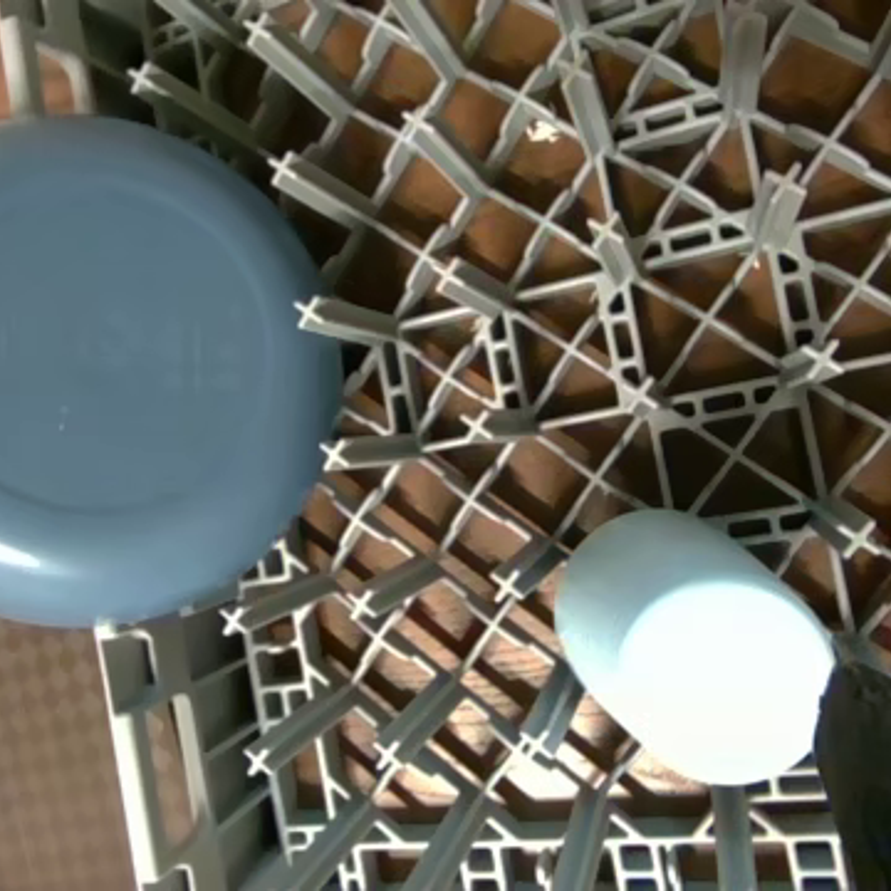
Input: how far sideways is the grey lattice dishwasher rack at (753, 280) from the tool tip
Output: right by 134 millimetres
Input: Tell me the distance from the viewpoint to the grey lattice dishwasher rack at (753, 280).
Output: 313 millimetres
